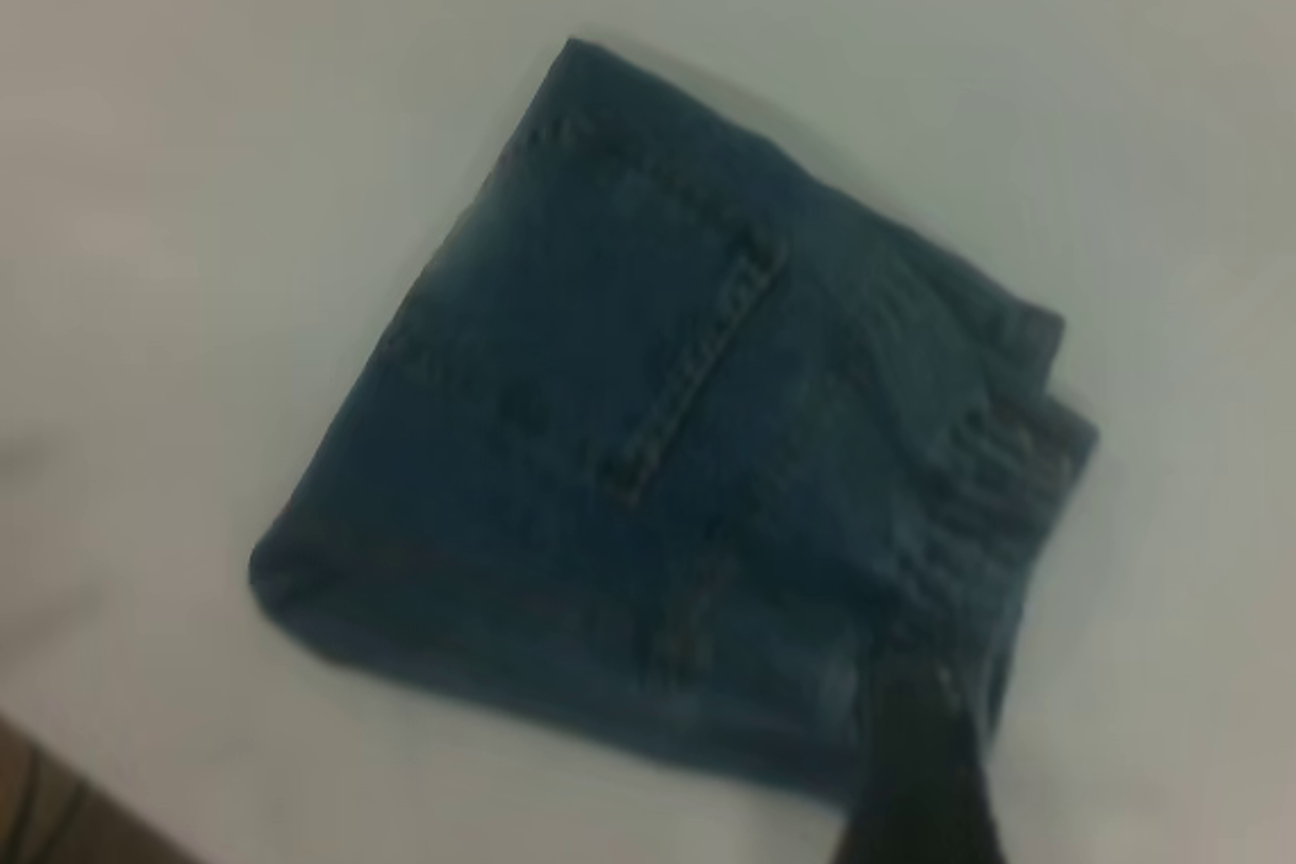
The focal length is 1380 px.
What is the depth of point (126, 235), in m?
0.573
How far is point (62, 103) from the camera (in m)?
0.585
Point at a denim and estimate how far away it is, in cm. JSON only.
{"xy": [690, 444], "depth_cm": 54.8}
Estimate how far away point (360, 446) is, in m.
0.549
